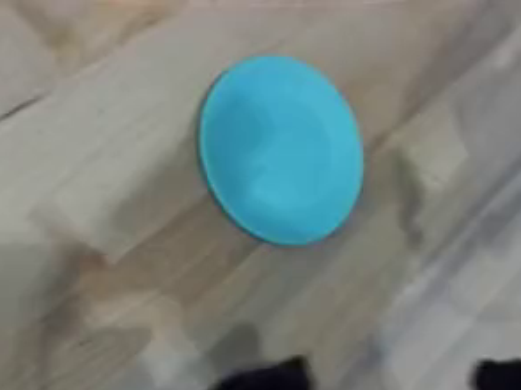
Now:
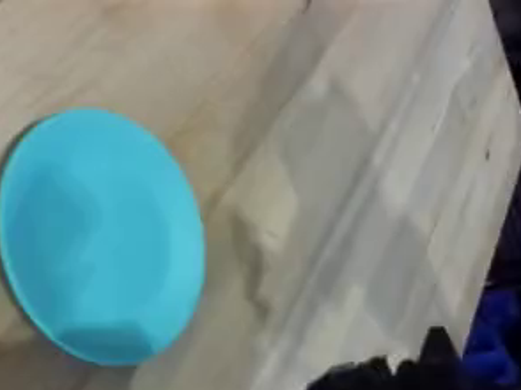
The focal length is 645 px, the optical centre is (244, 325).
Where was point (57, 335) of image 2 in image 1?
[232, 210]
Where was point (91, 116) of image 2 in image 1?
[279, 61]
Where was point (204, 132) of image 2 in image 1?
[377, 85]
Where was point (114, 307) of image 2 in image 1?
[278, 201]
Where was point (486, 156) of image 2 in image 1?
out of view
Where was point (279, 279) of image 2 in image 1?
[436, 215]
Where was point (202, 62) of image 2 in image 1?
[383, 31]
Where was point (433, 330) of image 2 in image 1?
out of view
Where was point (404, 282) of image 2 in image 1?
out of view
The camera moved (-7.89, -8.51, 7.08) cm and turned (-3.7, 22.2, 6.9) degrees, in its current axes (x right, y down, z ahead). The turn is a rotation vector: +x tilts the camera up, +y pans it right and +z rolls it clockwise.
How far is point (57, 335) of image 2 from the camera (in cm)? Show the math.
In image 1: (232, 210)
Lens distortion: small
Without the rotation = (232, 210) rotated by (3.7, -22.2, -6.9) degrees = (-54, 172)
Parallax in y = 172 − 335 = -163 px
Pixels from centre = 172 − 325 = -153 px
Depth = (focal length × move down − pixels from centre × move ahead) ÷ parallax = (645 × (-8.51) − (-153) × 7.08) ÷ (-163) = (-5488.95 − (-1083.24)) ÷ (-163) = -4405.71 ÷ (-163) = 27.0 cm
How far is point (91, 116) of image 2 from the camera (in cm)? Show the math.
In image 1: (279, 61)
Lens distortion: small
Without the rotation = (279, 61) rotated by (3.7, -22.2, -6.9) degrees = (-21, 4)
Parallax in x = -21 − 91 = -112 px
Pixels from centre = -21 − 244 = -265 px
Depth = (focal length × move right − pixels from centre × move ahead) ÷ parallax = (645 × (-7.89) − (-265) × 7.08) ÷ (-112) = (-5089.05 − (-1876.2)) ÷ (-112) = -3212.85 ÷ (-112) = 28.7 cm
